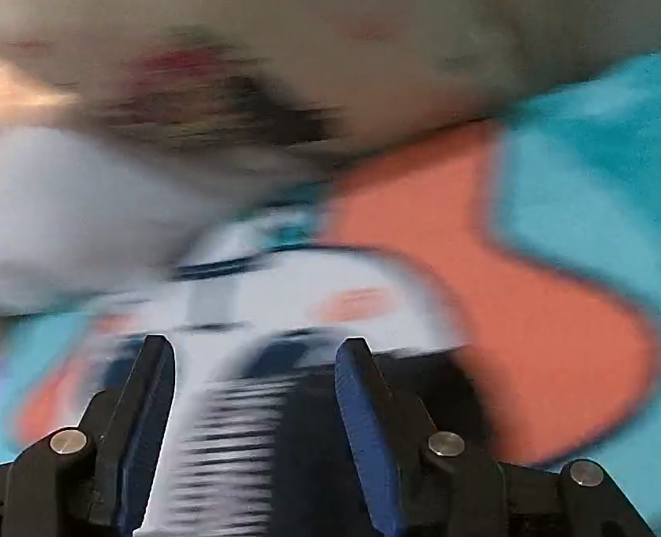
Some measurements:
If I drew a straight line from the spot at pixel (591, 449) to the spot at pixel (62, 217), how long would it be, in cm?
41.8 centimetres
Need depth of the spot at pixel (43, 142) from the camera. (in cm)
36.2 centimetres
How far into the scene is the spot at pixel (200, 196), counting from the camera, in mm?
398 millimetres
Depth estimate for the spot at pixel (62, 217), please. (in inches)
14.8 inches
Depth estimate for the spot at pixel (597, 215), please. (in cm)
24.5 centimetres
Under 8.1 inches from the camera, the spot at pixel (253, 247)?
no
